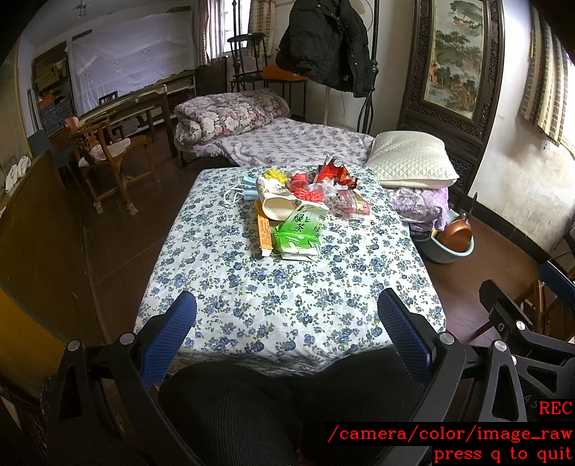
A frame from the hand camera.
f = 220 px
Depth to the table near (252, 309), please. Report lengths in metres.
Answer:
The table near (252, 309) sits about 0.298 meters away.
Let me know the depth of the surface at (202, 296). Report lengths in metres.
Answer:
Close to 0.311 meters.
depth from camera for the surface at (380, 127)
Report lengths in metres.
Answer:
Its depth is about 1.414 meters.
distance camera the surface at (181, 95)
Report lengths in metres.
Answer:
It's 2.747 meters away.
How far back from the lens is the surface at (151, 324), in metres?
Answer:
I'd estimate 0.078 meters.
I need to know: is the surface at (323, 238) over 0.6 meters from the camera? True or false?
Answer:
false
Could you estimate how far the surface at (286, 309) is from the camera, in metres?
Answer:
Maybe 0.300 meters.
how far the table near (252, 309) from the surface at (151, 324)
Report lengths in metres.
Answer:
They're about 0.232 meters apart.
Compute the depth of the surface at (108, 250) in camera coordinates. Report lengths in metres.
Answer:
Depth: 1.011 meters.
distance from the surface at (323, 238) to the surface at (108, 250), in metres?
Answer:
Looks like 1.311 meters.
